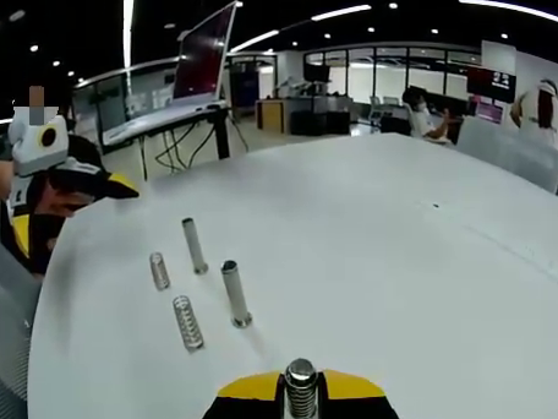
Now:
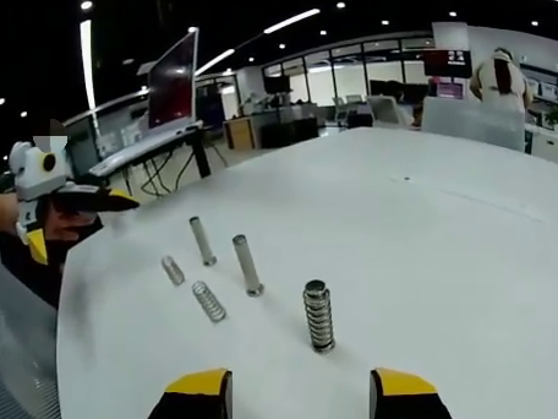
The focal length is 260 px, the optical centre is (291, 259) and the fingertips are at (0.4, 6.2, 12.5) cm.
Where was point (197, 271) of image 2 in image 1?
[185, 279]
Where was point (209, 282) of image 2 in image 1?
[193, 298]
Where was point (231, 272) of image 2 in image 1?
[220, 291]
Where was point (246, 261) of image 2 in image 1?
[235, 291]
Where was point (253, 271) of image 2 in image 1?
[242, 301]
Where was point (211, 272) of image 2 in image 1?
[199, 283]
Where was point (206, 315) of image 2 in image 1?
[182, 339]
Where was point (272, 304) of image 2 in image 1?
[258, 341]
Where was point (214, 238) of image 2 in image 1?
[213, 238]
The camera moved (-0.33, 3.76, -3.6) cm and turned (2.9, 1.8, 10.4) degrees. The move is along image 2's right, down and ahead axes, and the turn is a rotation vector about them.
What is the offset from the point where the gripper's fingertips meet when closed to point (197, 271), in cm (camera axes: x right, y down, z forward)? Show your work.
In image 1: (185, 279)
Lens distortion: small
Corrected for the turn = (185, 279) rotated by (-2.9, -1.8, -10.4) degrees = (181, 313)
Shift in y = 313 - 271 = 42 px
Pixels from centre = 313 - 259 = 54 px
Depth = (focal length · move down - pixels from centre · move ahead) / shift = (260 · 3.76 - 54 · (-3.6)) / 42 = (977.6 - (-194.4)) / 42 = 1172 / 42 = 27.9 cm
Right of the camera ≈ -10.6 cm
Down from the camera ≈ 1.4 cm
From the fingertips = (right, down, depth) - fingertips = (-10.6, 1.4, 27.9) - (0.4, 6.2, 12.5) = (-11.0, -4.8, 15.4) cm
If I closed now, would that point be between the fingertips? no
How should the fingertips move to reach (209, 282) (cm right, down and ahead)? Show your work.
In image 1: (193, 298)
Lens distortion: small
Corrected for the turn = (193, 298) rotated by (-2.9, -1.8, -10.4) degrees = (193, 330)
Shift in y = 330 - 282 = 48 px
Pixels from centre = 330 - 259 = 71 px
Depth = (focal length · move down - pixels from centre · move ahead) / shift = (260 · 3.76 - 71 · (-3.6)) / 48 = (977.6 - (-255.6)) / 48 = 1233.2 / 48 = 25.7 cm
Right of the camera ≈ -8.4 cm
Down from the camera ≈ 2.4 cm
From the fingertips = (right, down, depth) - fingertips = (-8.4, 2.4, 25.7) - (0.4, 6.2, 12.5) = (-8.8, -3.8, 13.2) cm
If I closed now, would that point be between the fingertips? no
